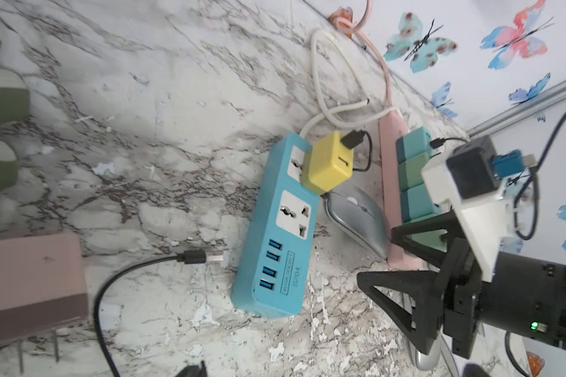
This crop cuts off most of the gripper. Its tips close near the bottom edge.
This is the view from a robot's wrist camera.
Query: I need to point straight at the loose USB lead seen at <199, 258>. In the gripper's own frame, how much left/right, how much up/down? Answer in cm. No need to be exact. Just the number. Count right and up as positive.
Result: (-9, -4)
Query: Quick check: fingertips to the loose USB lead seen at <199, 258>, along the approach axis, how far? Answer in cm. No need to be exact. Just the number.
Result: 12
